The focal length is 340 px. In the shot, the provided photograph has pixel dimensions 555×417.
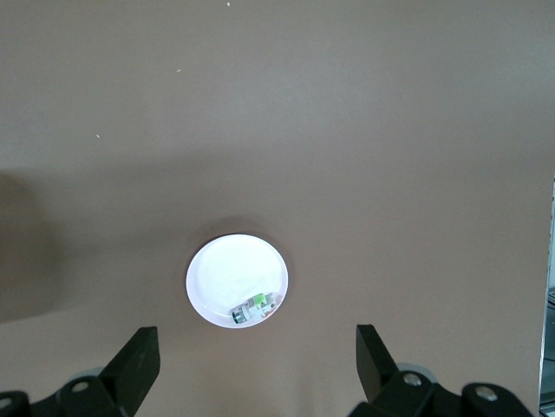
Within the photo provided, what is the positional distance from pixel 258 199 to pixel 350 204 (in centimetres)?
17.1

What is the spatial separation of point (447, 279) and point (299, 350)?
33.9 cm

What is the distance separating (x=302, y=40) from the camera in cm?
54.7

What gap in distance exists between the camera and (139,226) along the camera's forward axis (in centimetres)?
58.0

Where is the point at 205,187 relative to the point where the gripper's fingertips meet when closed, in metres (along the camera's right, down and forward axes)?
(-0.118, -0.099, 0.416)

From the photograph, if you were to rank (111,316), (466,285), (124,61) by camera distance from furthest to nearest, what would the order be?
(466,285)
(111,316)
(124,61)

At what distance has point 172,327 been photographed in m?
0.630

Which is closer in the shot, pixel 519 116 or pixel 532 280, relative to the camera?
pixel 519 116

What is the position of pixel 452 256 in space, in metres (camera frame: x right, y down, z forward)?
(0.352, 0.095, 0.679)

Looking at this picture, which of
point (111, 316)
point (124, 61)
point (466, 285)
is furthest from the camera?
point (466, 285)

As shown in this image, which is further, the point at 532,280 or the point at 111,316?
the point at 532,280

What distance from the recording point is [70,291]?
58.8 centimetres

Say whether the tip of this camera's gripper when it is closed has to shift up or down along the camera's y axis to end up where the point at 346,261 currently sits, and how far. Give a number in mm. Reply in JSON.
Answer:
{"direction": "down", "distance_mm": 41}

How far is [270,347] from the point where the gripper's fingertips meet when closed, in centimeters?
55.0

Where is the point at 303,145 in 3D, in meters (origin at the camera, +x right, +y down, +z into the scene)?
(0.043, -0.112, 0.587)

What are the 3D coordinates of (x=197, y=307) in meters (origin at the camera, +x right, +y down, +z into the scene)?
(-0.150, 0.177, 0.612)

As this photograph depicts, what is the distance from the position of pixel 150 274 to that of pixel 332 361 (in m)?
0.409

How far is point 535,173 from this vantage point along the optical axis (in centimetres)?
66.2

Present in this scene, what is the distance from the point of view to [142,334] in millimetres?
142

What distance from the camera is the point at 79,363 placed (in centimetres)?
62.1

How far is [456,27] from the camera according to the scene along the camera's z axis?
0.576m

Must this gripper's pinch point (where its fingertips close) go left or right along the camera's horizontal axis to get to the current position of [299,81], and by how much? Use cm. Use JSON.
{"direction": "right", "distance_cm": 4.5}

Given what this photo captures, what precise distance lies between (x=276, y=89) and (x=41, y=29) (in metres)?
0.360

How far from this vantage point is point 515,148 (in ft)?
2.113

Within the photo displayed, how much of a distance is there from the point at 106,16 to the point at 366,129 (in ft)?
1.479

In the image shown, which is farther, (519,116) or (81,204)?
(519,116)

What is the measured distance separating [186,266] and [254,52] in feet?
1.261
